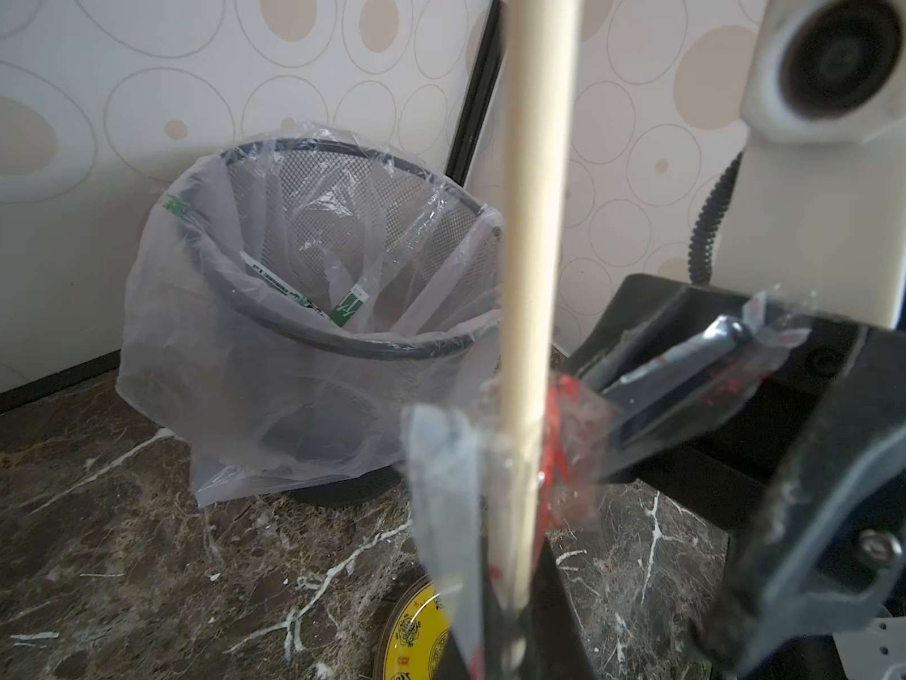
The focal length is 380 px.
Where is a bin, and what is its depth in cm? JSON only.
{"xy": [266, 400], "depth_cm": 23.0}
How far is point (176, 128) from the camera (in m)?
0.364
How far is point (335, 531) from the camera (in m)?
0.389
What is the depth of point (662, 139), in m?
0.544
